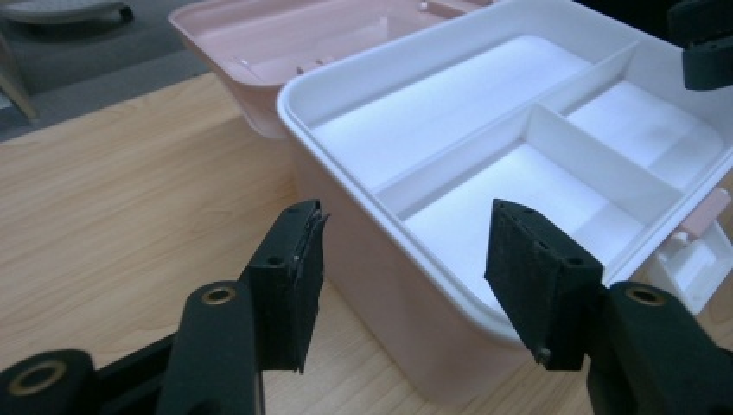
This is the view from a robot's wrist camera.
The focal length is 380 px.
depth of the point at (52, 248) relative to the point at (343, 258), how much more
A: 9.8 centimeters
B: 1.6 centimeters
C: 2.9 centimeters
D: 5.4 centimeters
D: 5.4 centimeters

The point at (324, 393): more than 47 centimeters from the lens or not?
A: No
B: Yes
A: No

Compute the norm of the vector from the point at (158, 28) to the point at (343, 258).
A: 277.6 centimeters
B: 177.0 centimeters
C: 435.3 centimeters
B: 177.0 centimeters

